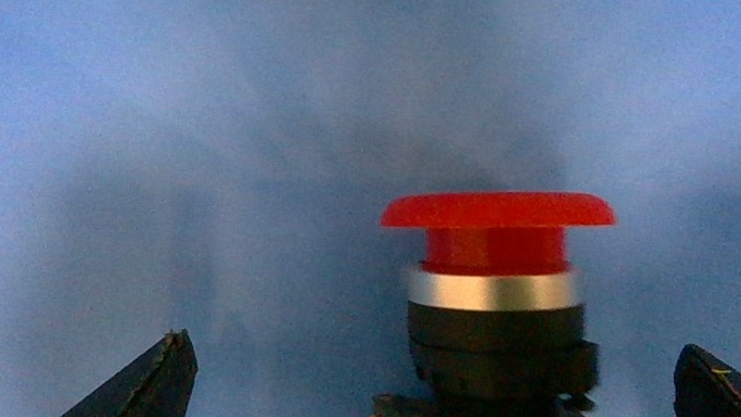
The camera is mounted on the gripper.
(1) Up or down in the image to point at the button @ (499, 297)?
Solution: Shift up, then it points at the button @ (499, 297).
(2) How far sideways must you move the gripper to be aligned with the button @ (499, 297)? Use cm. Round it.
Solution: Just about 1 centimeter right.
